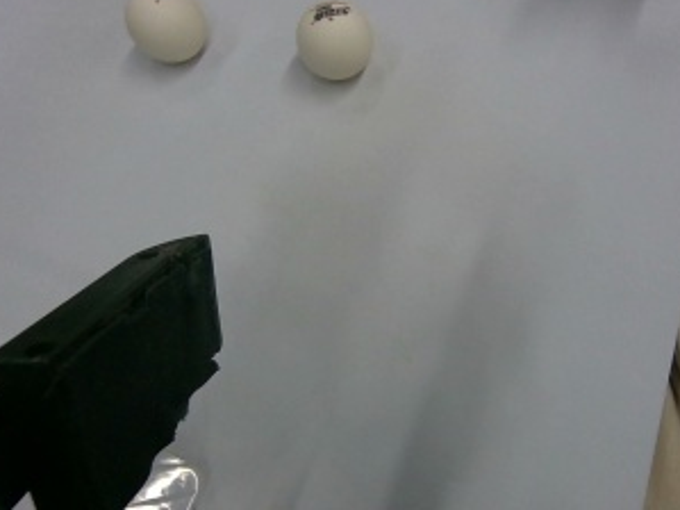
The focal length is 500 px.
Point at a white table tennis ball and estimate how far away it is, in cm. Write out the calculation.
Location: (335, 37)
Opposite edges: (334, 1), (334, 78)
Span in pixels = 78 - 1 = 77 px
Actual span: about 3.7 cm
Distance from the camera = focal length * actual span / span in pixels = 500 * 3.7 / 77 = 24.0 cm
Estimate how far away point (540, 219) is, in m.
0.24
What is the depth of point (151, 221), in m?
0.25
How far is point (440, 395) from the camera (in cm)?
21.4
